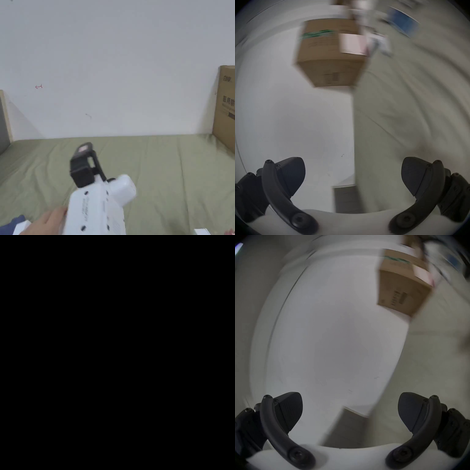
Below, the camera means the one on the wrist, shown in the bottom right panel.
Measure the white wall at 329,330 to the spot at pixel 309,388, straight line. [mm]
982 mm
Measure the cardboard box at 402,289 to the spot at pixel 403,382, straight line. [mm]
839 mm
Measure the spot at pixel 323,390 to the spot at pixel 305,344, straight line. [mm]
770 mm
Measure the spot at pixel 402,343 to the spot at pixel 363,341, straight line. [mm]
512 mm
